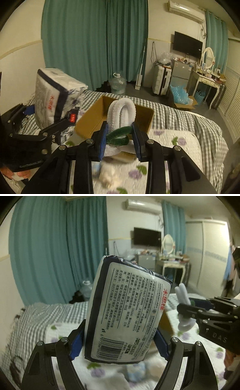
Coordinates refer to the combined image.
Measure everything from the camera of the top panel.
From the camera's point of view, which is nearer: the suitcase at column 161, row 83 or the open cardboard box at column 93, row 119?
the open cardboard box
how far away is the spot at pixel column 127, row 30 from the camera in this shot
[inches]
about 63.0 inches
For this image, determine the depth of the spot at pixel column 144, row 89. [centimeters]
about 203.1 centimeters
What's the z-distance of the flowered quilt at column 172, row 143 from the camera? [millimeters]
about 301 millimeters
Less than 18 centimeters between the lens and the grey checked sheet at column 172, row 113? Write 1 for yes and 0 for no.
0
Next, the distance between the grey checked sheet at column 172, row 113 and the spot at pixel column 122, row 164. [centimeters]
about 37.4 centimeters
